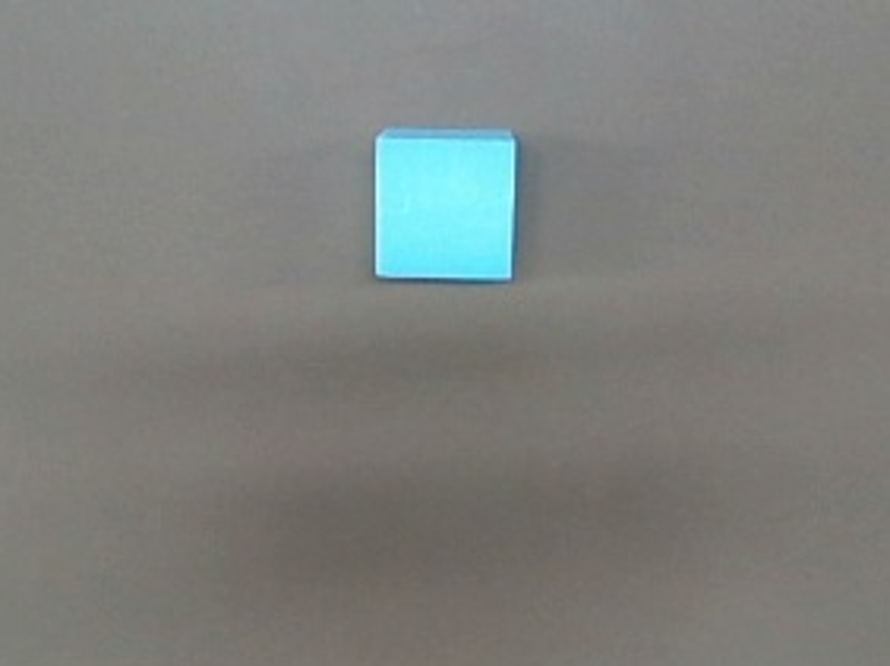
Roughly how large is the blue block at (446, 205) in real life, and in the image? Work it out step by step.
Physical size ≈ 6.4 cm
Edge pixels: (446, 130), (446, 279)
Apparent size = 279 - 130 = 149 px
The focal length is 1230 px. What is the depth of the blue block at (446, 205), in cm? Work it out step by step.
Distance = focal length * physical size / apparent size = 1230 * 6.4 / 149 = 52.8 cm
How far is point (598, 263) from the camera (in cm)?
59.4
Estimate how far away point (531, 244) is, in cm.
59.2
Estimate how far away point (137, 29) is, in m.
0.572
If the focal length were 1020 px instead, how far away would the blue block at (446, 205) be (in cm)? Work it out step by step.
Distance = focal length * physical size / apparent size = 1020 * 6.4 / 149 = 43.8 cm
